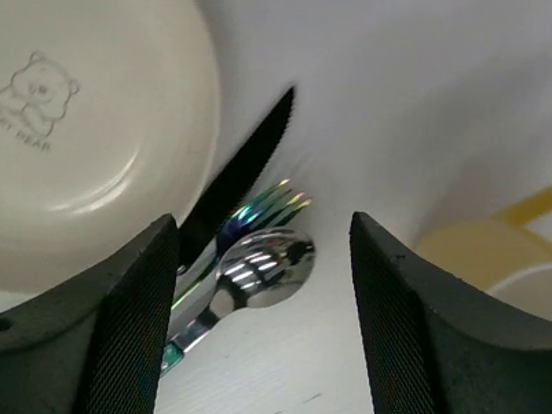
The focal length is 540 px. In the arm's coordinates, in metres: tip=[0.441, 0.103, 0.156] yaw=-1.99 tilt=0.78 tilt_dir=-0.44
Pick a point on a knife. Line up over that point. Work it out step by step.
Knife: at (244, 164)
Going straight down, the gripper lands at: (260, 169)
Error right in the image ≈ -0.009 m
Error up in the image ≈ 0.003 m
Image right, in the arm's axes = (cos(yaw), sin(yaw)) = (cos(-1.99), sin(-1.99)) = (-0.407, -0.913)
Image up, in the arm's axes = (-sin(yaw), cos(yaw)) = (0.913, -0.407)
Move = error right * image right + error up * image up = -0.009 * (-0.407, -0.913) + 0.003 * (0.913, -0.407) = (0.006, 0.007) m
Target = tip + move = (0.441, 0.103) + (0.006, 0.007) = (0.447, 0.110) m
Distance to move = sqrt(0.006^2 + 0.007^2) = 0.009 m
Lined up already (within 0.02 m)? 0.009 < 0.02, so yes
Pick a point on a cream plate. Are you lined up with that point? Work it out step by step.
Cream plate: at (17, 83)
Going straight down, the gripper lands at: (260, 169)
Error right in the image ≈ -0.126 m
Error up in the image ≈ 0.045 m
Image right, in the arm's axes = (cos(yaw), sin(yaw)) = (cos(-1.99), sin(-1.99)) = (-0.407, -0.913)
Image up, in the arm's axes = (-sin(yaw), cos(yaw)) = (0.913, -0.407)
Move = error right * image right + error up * image up = -0.126 * (-0.407, -0.913) + 0.045 * (0.913, -0.407) = (0.092, 0.097) m
Target = tip + move = (0.441, 0.103) + (0.092, 0.097) = (0.533, 0.200) m
Distance to move = sqrt(0.092^2 + 0.097^2) = 0.134 m
Lined up (within 0.02 m)? 0.134 >= 0.02, so no
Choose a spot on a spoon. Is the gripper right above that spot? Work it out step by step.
Spoon: at (264, 268)
Going straight down, the gripper lands at: (260, 169)
Error right in the image ≈ 0.002 m
Error up in the image ≈ -0.048 m
Image right, in the arm's axes = (cos(yaw), sin(yaw)) = (cos(-1.99), sin(-1.99)) = (-0.407, -0.913)
Image up, in the arm's axes = (-sin(yaw), cos(yaw)) = (0.913, -0.407)
Move = error right * image right + error up * image up = 0.002 * (-0.407, -0.913) + (-0.048) * (0.913, -0.407) = (-0.045, 0.018) m
Target = tip + move = (0.441, 0.103) + (-0.045, 0.018) = (0.396, 0.121) m
Distance to move = sqrt((-0.045)^2 + 0.018^2) = 0.048 m
Lined up (within 0.02 m)? 0.048 >= 0.02, so no
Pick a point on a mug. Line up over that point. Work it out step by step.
Mug: at (540, 256)
Going straight down, the gripper lands at: (260, 169)
Error right in the image ≈ 0.103 m
Error up in the image ≈ -0.023 m
Image right, in the arm's axes = (cos(yaw), sin(yaw)) = (cos(-1.99), sin(-1.99)) = (-0.407, -0.913)
Image up, in the arm's axes = (-sin(yaw), cos(yaw)) = (0.913, -0.407)
Move = error right * image right + error up * image up = 0.103 * (-0.407, -0.913) + (-0.023) * (0.913, -0.407) = (-0.063, -0.085) m
Target = tip + move = (0.441, 0.103) + (-0.063, -0.085) = (0.378, 0.018) m
Distance to move = sqrt((-0.063)^2 + (-0.085)^2) = 0.106 m
Lined up already (within 0.02 m)? 0.106 >= 0.02, so no
